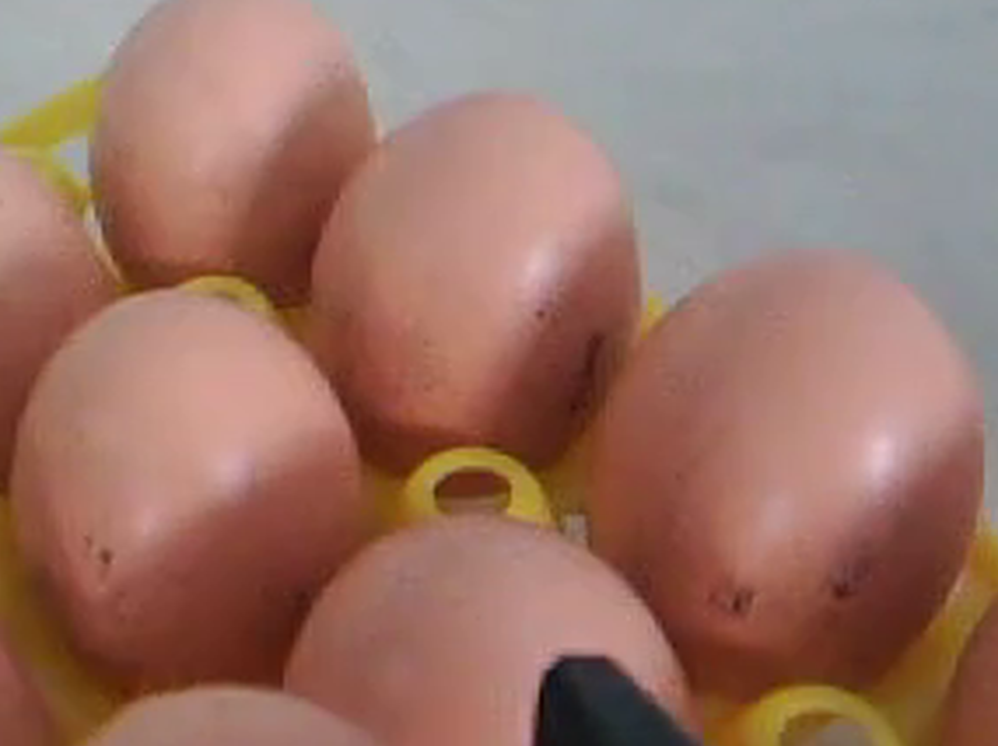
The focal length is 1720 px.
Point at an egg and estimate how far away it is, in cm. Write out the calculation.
Location: (477, 274)
Opposite edges: (463, 101), (479, 444)
Span in the image = √((479 − 463)² + (444 − 101)²) = 343 px
Physical span ≈ 4.4 cm
Distance from the camera = focal length × physical span / span in the image = 1720 × 4.4 / 343 = 22.1 cm
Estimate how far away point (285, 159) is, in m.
0.241
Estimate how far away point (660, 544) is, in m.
0.193
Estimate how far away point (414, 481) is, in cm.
21.0
